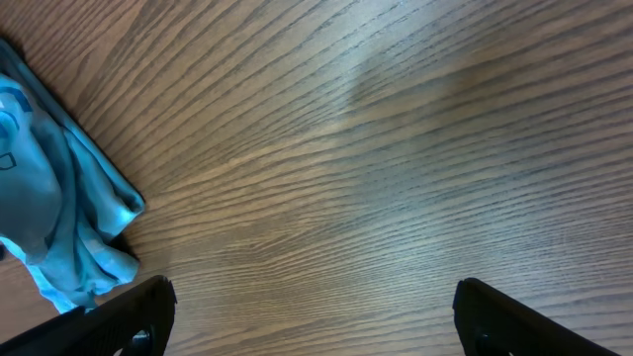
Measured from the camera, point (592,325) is 21 centimetres away.
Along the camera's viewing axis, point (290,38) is 19 centimetres out.
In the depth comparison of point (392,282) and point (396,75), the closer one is point (396,75).
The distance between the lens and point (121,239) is 33 centimetres.
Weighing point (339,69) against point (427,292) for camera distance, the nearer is point (339,69).
